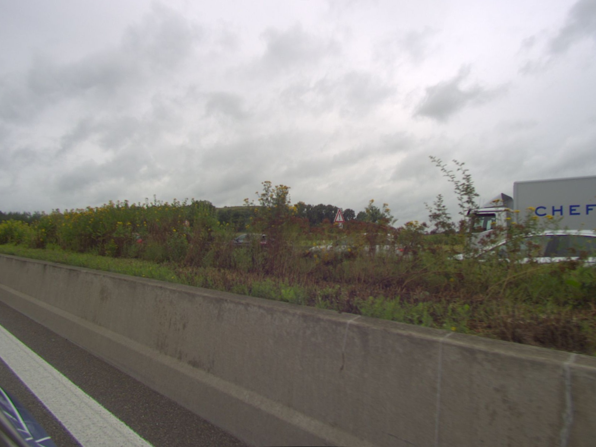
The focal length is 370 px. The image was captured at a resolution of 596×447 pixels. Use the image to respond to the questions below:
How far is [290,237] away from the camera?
5.44 metres

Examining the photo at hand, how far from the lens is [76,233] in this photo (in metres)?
10.2

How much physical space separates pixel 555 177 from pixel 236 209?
38.3ft

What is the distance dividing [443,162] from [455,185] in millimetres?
248

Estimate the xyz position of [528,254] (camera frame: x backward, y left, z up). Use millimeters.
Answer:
(-3085, -1948, -251)

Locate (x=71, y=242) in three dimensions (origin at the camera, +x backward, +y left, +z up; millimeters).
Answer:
(-10500, 6296, -515)

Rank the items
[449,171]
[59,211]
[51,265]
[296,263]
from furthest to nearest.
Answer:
[59,211], [51,265], [296,263], [449,171]

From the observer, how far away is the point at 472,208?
130 inches

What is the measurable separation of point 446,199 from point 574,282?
3.89 ft

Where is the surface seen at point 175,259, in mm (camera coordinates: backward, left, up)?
(-7097, 2320, -657)

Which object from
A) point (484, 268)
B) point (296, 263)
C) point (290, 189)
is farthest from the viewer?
point (296, 263)

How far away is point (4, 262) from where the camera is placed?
8329mm

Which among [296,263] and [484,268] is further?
[296,263]

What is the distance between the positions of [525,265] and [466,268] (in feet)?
1.62

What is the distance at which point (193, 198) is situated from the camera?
7596 mm

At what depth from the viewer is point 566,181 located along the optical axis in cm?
1214

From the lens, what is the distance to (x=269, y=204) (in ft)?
17.4

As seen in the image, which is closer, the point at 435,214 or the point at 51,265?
the point at 435,214

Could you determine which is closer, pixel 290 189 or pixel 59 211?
pixel 290 189

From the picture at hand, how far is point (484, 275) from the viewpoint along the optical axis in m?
3.22

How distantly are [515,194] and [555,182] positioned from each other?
1.26m

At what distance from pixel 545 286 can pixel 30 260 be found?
8493 mm

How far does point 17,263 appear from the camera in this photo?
7.49m
